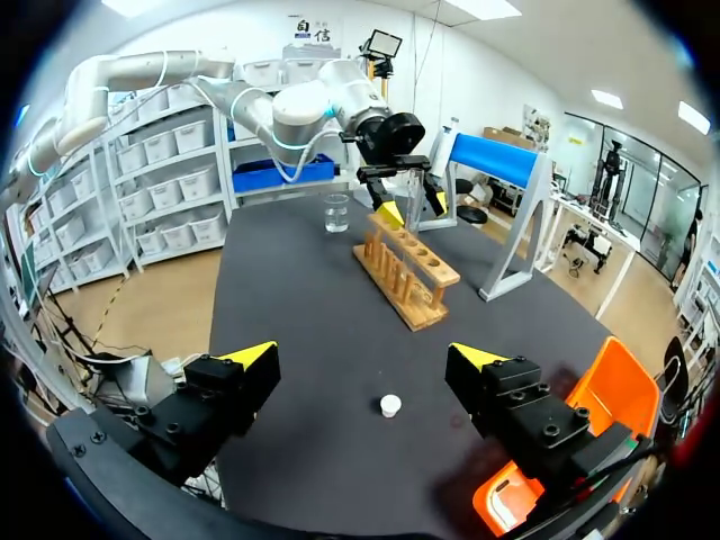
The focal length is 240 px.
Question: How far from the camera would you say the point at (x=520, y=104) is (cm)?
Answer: 274.9 cm, roughly.

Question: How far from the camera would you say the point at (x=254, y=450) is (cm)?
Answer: 17.9 cm, roughly.

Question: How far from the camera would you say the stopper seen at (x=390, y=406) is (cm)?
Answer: 21.7 cm, roughly.

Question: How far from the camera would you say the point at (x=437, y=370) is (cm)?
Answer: 28.1 cm, roughly.

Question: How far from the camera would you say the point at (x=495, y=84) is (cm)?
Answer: 244.3 cm, roughly.

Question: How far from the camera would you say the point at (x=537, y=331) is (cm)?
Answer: 32.1 cm, roughly.

